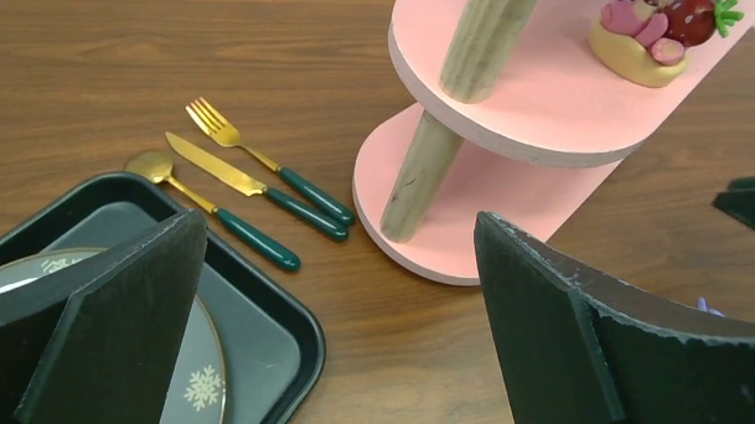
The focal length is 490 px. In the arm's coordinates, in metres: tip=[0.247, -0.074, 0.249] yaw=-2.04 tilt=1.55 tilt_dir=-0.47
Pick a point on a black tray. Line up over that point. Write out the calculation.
Black tray: at (274, 342)
Where the gripper would land: (304, 394)
Gap right in the image ≈ -0.023 m
Gap up in the image ≈ 0.039 m
Image right, in the arm's axes = (cos(yaw), sin(yaw)) = (cos(-2.04), sin(-2.04)) = (-0.452, -0.892)
Image up, in the arm's axes = (-sin(yaw), cos(yaw)) = (0.892, -0.452)
Move = gap right × image right + gap up × image up = -0.023 × (-0.452, -0.892) + 0.039 × (0.892, -0.452) = (0.045, 0.003) m
New position = tip + move = (0.247, -0.074) + (0.045, 0.003) = (0.292, -0.071) m
Distance to move = √(0.045² + 0.003²) = 0.045 m
Lined up to begin with (within 0.02 m)? 0.045 ≥ 0.02, so no
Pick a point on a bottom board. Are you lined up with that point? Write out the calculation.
Bottom board: at (529, 195)
Where the gripper would land: (304, 394)
Gap right in the image ≈ 0.190 m
Gap up in the image ≈ 0.171 m
Image right, in the arm's axes = (cos(yaw), sin(yaw)) = (cos(-2.04), sin(-2.04)) = (-0.452, -0.892)
Image up, in the arm's axes = (-sin(yaw), cos(yaw)) = (0.892, -0.452)
Move = gap right × image right + gap up × image up = 0.190 × (-0.452, -0.892) + 0.171 × (0.892, -0.452) = (0.067, -0.247) m
New position = tip + move = (0.247, -0.074) + (0.067, -0.247) = (0.314, -0.321) m
Distance to move = √(0.067² + (-0.247)²) = 0.256 m
Lined up (within 0.02 m)? 0.256 ≥ 0.02, so no
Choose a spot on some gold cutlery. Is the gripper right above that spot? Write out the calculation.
Gold cutlery: at (207, 119)
Where the gripper would land: (304, 394)
Gap right in the image ≈ -0.110 m
Gap up in the image ≈ 0.240 m
Image right, in the arm's axes = (cos(yaw), sin(yaw)) = (cos(-2.04), sin(-2.04)) = (-0.452, -0.892)
Image up, in the arm's axes = (-sin(yaw), cos(yaw)) = (0.892, -0.452)
Move = gap right × image right + gap up × image up = -0.110 × (-0.452, -0.892) + 0.240 × (0.892, -0.452) = (0.264, -0.010) m
New position = tip + move = (0.247, -0.074) + (0.264, -0.010) = (0.511, -0.084) m
Distance to move = √(0.264² + (-0.010)²) = 0.264 m
Lined up (within 0.02 m)? 0.264 ≥ 0.02, so no
